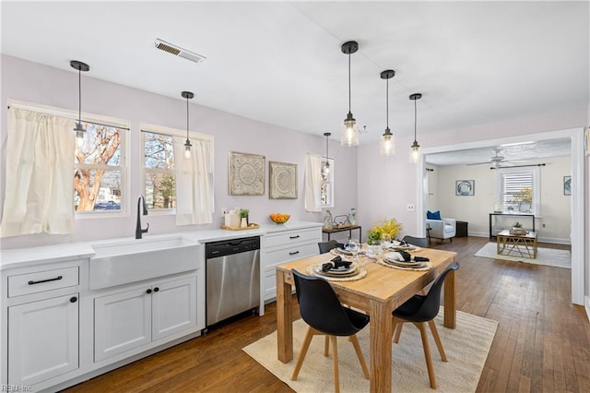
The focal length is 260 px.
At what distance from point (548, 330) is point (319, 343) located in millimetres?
2348

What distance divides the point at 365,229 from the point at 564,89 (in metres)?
3.55

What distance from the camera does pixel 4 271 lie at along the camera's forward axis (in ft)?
5.33

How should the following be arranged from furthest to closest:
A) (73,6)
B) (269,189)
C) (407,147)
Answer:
(407,147)
(269,189)
(73,6)

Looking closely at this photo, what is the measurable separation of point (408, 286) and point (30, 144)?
3.12 metres

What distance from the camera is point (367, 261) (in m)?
2.26

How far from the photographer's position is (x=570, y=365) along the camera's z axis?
6.81 feet

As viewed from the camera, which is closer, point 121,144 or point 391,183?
point 121,144

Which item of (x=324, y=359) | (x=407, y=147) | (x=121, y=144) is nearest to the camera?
(x=324, y=359)

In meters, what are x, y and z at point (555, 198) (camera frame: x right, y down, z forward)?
(7.20, 0.06, 7.16)

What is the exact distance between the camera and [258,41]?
185 cm

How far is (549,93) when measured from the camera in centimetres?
275

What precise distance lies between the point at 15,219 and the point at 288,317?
2.32 m

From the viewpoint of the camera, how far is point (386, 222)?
491cm

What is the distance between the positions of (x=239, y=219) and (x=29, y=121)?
2079mm

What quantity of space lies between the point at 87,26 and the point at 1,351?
84.5 inches

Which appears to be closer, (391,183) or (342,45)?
(342,45)

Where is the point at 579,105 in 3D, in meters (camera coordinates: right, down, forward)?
(3.44, -1.10, 3.13)

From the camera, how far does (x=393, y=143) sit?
2.44 meters

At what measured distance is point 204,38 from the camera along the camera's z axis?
1.81 metres

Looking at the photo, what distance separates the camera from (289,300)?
211cm

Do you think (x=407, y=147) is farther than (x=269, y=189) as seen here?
Yes

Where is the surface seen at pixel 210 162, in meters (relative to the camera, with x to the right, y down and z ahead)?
(-1.07, -0.43, 3.28)
